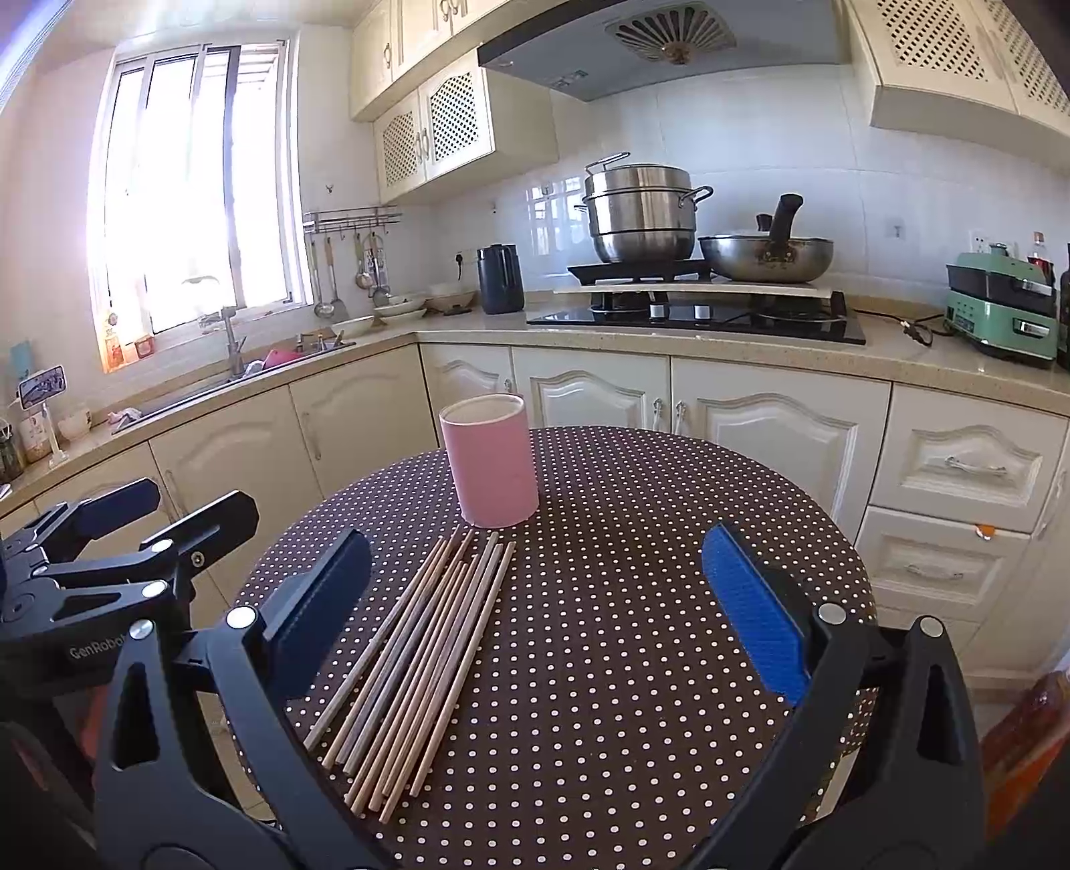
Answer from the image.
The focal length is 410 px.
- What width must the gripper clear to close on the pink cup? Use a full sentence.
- The breadth of the pink cup is about 78 millimetres.
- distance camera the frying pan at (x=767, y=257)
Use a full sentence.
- The frying pan at (x=767, y=257) sits 668 millimetres from the camera.
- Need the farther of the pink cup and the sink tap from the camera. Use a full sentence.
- For the pink cup versus the sink tap, the deeper object is the sink tap.
